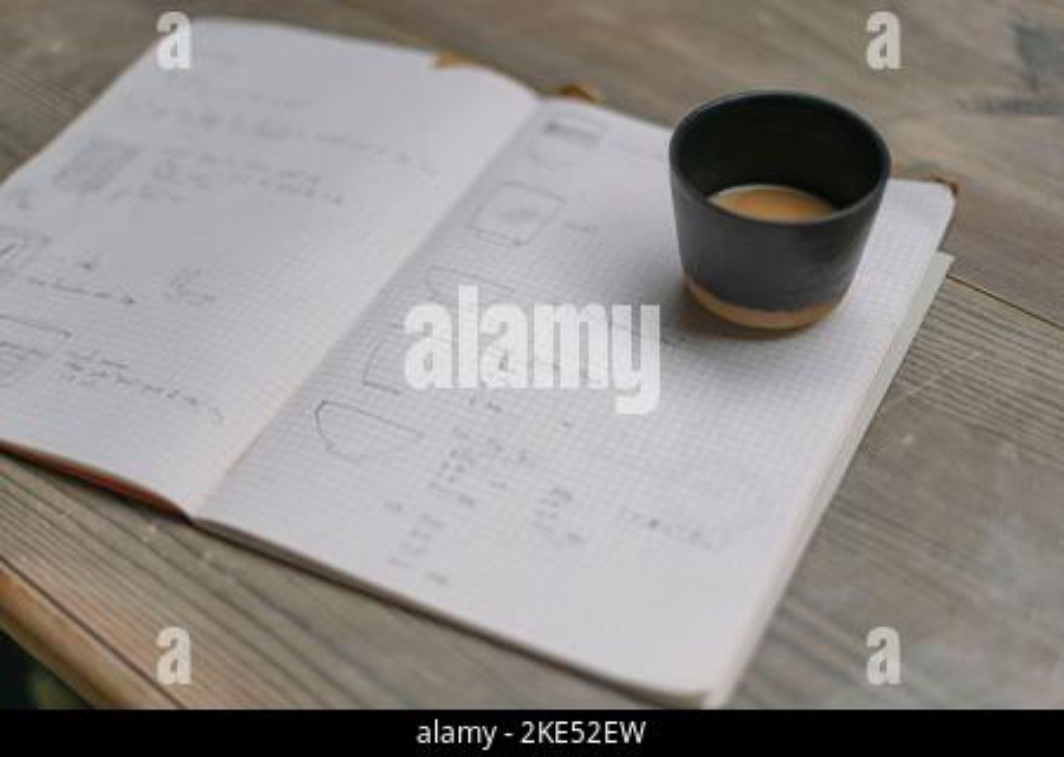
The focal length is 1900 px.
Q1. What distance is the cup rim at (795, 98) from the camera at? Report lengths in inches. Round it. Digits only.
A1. 25

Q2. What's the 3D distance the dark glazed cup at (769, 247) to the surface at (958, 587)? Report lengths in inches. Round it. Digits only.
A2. 5

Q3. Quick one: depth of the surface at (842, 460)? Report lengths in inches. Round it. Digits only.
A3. 24

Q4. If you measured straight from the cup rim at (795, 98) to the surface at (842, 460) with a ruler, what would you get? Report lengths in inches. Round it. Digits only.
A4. 5

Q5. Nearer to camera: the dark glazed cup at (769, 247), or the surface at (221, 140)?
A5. dark glazed cup at (769, 247)

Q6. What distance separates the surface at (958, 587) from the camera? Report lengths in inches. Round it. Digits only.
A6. 23

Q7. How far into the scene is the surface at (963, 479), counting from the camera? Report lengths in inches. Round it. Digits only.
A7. 24

